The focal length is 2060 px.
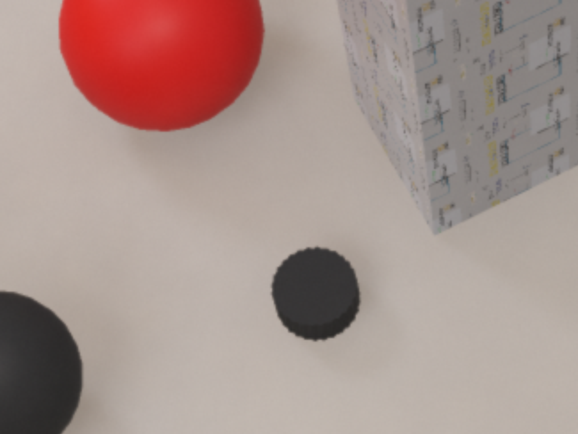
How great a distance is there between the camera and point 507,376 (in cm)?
81.1

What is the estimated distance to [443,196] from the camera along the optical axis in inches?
32.07

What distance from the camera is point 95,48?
2.699ft

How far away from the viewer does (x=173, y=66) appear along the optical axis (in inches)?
32.17

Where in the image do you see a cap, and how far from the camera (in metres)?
(315, 294), 0.819 metres

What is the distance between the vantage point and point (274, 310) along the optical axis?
2.739 feet

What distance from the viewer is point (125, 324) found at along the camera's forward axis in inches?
33.06

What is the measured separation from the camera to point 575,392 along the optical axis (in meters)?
0.80
